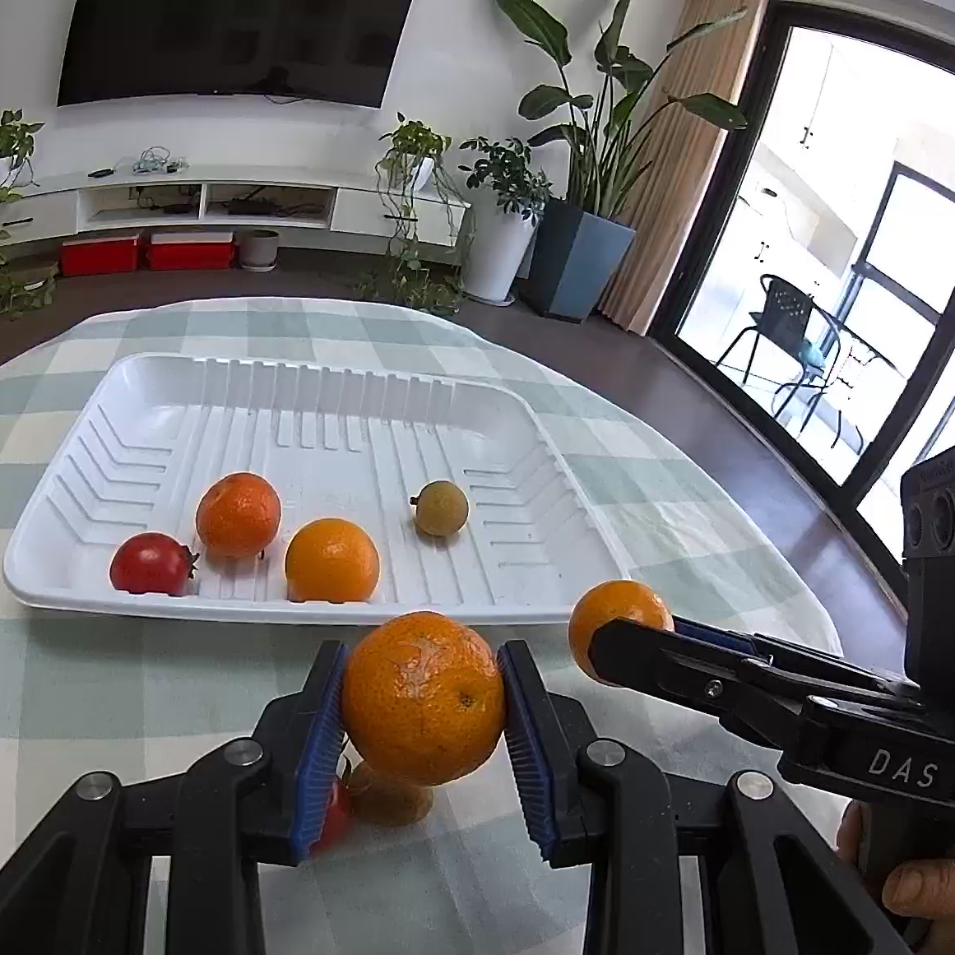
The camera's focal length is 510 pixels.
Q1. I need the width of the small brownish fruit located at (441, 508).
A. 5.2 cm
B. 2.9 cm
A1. B.

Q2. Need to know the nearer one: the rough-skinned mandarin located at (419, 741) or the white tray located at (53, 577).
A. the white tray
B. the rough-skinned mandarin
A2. B.

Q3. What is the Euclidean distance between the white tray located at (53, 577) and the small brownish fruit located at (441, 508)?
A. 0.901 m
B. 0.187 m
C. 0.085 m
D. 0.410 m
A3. B.

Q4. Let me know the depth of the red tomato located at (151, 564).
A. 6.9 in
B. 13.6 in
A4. A.

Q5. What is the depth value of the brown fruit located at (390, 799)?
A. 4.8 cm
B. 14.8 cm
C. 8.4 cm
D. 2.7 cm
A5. B.

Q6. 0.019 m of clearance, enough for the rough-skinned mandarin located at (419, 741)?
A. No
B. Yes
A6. A.

